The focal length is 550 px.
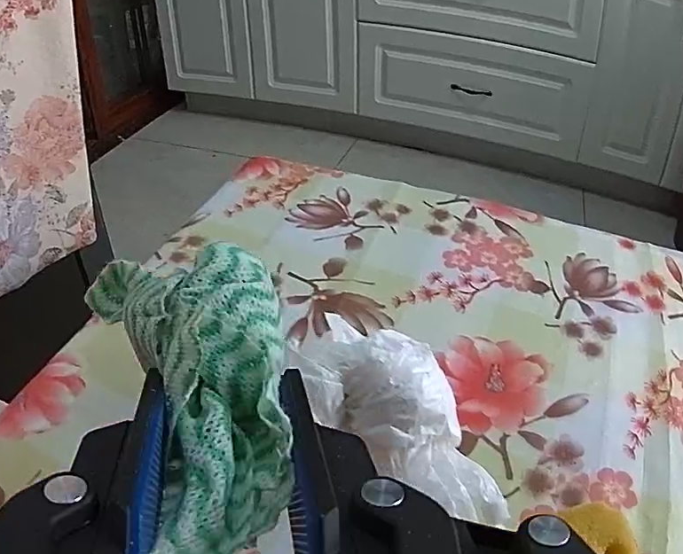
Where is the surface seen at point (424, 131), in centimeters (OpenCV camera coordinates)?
(28.4, -46.8, 174.3)

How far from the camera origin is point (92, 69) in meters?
1.753

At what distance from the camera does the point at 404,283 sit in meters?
0.381

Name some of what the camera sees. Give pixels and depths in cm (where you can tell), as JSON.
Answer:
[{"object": "crumpled white plastic bag", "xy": [396, 405], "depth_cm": 24.0}, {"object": "floral table", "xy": [663, 378], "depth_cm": 31.6}, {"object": "yellow sponge", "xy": [614, 542]}, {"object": "green-and-white cloth", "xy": [219, 370], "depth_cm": 11.3}]

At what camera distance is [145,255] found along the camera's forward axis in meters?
1.361

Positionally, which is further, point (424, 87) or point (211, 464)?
point (424, 87)

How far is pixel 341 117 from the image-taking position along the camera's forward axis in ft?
5.953

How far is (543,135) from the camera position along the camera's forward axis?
1577 mm

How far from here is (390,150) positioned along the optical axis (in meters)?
1.801

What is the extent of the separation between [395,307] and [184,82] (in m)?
1.844

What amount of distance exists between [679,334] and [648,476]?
0.129m

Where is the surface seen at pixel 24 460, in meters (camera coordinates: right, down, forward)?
(-0.171, 0.106, 0.255)

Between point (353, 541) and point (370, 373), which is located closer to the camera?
point (353, 541)

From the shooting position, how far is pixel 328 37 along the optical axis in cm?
162.9

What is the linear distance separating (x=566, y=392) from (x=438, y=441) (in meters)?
0.114

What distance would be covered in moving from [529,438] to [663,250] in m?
0.244

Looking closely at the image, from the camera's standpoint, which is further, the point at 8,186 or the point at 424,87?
the point at 424,87

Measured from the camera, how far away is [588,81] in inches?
55.94
